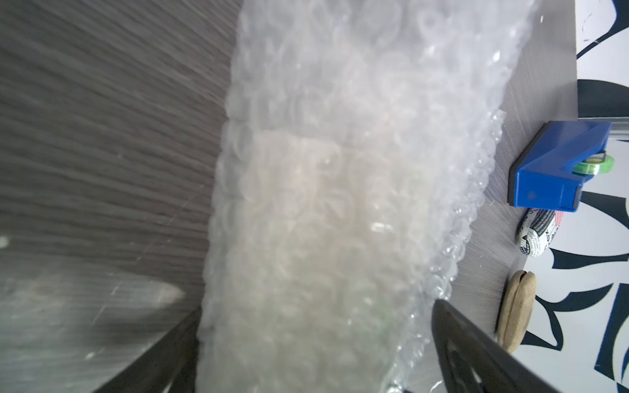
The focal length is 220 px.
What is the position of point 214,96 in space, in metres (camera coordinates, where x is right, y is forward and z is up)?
(-0.039, 0.083, 0.033)

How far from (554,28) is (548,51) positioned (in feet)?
0.087

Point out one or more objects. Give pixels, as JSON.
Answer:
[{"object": "vase", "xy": [307, 221]}]

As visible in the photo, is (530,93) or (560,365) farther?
(560,365)

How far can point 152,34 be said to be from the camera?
7.0 cm

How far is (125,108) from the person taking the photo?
7.1 cm

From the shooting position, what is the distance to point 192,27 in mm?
76

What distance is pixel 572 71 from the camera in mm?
393

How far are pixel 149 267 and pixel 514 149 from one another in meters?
0.396

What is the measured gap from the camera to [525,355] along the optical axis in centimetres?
48.9

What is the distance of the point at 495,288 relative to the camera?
390 millimetres

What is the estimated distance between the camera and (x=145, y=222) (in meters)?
0.080

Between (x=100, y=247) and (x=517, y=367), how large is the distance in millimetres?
133

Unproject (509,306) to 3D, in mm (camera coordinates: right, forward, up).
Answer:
(365, 417, -206)

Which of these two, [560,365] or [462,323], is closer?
[462,323]

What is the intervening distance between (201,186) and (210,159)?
0.011 m

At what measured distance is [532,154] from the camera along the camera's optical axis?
306 millimetres

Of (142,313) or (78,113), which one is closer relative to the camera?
(78,113)
